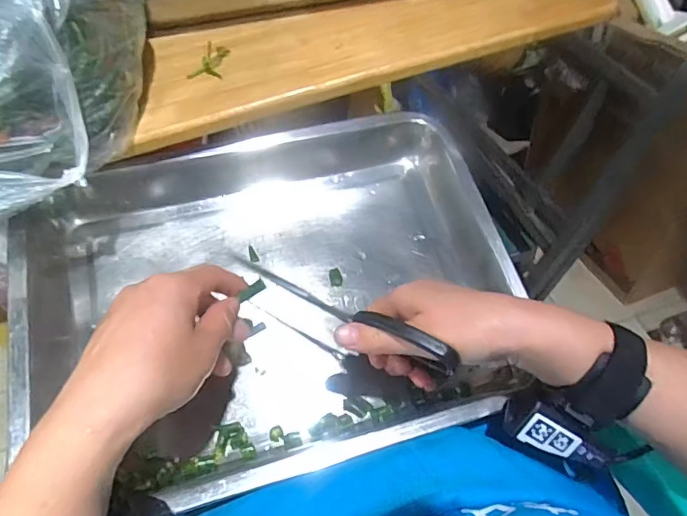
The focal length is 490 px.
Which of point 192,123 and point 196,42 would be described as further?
point 196,42

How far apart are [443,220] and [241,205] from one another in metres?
0.197

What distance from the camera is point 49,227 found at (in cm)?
42.4

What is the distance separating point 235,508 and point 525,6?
52.4 cm

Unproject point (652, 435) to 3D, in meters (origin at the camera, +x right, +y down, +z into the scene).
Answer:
(0.194, 0.111, 0.301)

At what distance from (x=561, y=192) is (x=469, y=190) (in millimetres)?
635

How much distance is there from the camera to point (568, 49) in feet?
3.290

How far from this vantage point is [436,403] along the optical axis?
39.7 cm

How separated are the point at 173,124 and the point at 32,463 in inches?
11.12

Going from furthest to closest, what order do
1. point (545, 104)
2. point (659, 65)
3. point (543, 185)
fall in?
point (545, 104)
point (543, 185)
point (659, 65)

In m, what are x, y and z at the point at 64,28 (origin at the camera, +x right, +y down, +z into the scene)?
(-0.194, -0.160, 0.351)

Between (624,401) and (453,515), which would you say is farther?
(624,401)

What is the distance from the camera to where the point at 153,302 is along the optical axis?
28.1 centimetres

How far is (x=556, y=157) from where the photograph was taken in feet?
3.316

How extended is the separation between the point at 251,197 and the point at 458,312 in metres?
0.255

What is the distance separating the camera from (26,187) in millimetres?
347

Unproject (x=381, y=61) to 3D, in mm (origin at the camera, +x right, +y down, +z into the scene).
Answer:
(35, -181, 456)

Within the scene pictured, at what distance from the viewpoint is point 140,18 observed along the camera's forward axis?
0.426 m

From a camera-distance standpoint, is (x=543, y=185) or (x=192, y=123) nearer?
(x=192, y=123)

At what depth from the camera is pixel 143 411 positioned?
252mm

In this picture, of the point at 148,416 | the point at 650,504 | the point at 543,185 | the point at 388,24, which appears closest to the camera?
the point at 148,416

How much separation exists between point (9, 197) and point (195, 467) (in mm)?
230

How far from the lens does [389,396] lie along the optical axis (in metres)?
0.400
